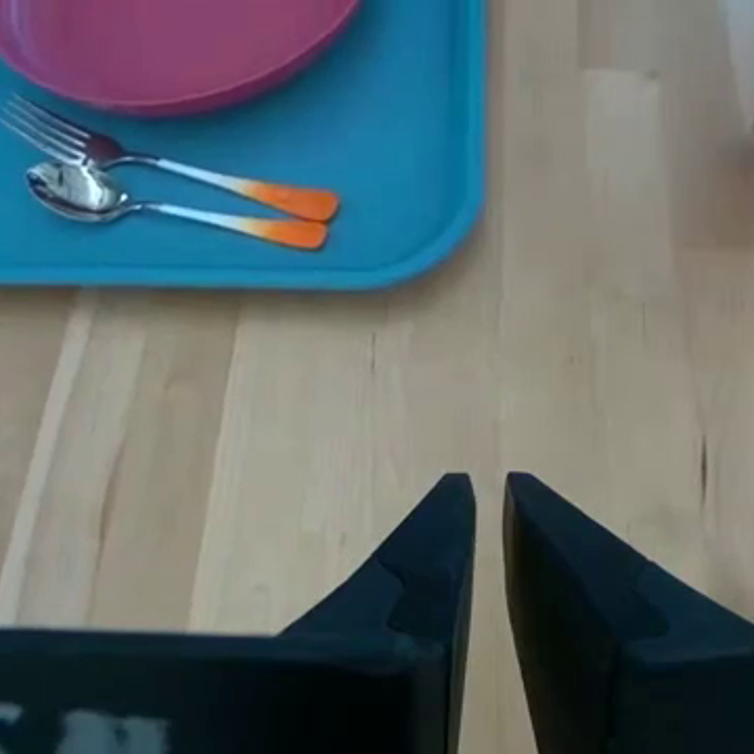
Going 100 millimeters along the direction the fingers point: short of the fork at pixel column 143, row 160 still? yes
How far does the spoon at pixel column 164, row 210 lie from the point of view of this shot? About 385 millimeters.
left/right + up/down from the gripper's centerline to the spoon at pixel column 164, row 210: That's 157 millimeters to the left and 17 millimeters up.
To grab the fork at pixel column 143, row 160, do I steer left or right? It's left for the fork at pixel column 143, row 160.
